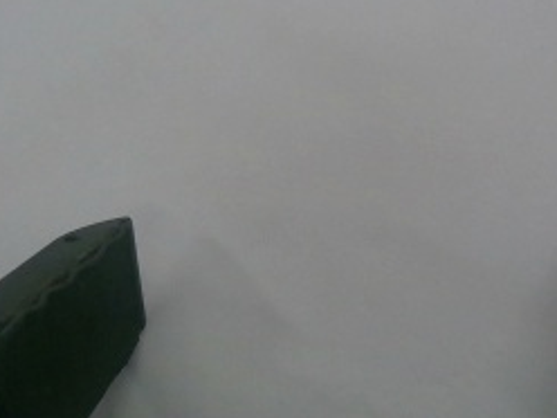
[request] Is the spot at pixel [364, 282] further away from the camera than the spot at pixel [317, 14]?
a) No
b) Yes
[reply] a)
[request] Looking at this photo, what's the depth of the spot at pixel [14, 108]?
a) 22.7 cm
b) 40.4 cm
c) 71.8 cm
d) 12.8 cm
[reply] d)
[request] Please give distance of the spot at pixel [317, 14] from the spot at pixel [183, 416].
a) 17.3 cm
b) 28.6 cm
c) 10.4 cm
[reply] c)
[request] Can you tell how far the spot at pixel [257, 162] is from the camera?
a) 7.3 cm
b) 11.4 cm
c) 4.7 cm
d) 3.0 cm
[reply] b)
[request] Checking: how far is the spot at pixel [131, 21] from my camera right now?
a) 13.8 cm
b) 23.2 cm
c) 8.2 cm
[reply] a)
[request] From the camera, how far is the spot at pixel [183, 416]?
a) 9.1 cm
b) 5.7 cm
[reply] a)
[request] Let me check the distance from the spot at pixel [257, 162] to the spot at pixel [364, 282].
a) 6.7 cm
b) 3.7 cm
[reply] b)
